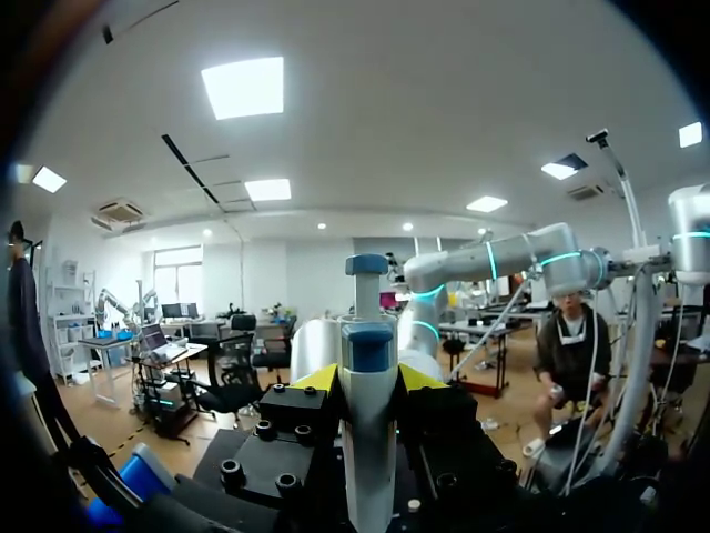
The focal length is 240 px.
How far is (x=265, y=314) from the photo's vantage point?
423.3 cm

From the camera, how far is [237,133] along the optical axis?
1.60 meters

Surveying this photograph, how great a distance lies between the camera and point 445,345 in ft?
13.10

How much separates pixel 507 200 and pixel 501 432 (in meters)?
3.93

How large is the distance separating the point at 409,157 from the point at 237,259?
4209mm

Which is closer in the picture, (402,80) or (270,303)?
(402,80)

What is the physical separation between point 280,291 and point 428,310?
4.83 meters

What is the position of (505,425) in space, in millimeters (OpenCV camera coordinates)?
(1146, 1219, 1413)

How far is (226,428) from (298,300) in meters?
3.54

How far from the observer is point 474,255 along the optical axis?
0.56 m

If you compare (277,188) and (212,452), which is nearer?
(212,452)

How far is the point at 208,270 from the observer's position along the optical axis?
4.52 meters

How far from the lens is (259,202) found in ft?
10.66

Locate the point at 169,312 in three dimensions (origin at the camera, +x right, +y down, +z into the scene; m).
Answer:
(-4.679, 0.816, 4.097)

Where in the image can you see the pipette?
[367,433]

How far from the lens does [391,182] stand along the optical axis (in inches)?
122.28

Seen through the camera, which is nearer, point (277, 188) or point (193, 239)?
point (277, 188)

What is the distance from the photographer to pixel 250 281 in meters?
4.76
